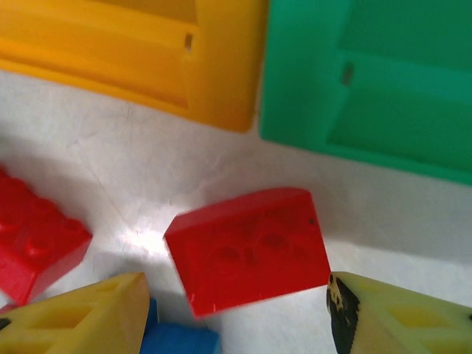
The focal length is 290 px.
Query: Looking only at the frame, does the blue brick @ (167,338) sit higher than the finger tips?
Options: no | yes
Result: no
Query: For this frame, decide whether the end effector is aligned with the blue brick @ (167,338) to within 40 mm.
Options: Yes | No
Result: No
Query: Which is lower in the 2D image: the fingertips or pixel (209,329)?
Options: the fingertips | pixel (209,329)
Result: pixel (209,329)
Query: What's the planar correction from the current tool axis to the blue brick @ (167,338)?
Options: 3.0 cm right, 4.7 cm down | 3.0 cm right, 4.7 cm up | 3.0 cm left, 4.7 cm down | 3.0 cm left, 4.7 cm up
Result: 3.0 cm left, 4.7 cm down
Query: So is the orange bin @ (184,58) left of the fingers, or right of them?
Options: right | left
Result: left
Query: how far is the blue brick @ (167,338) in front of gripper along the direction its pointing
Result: 1.4 cm
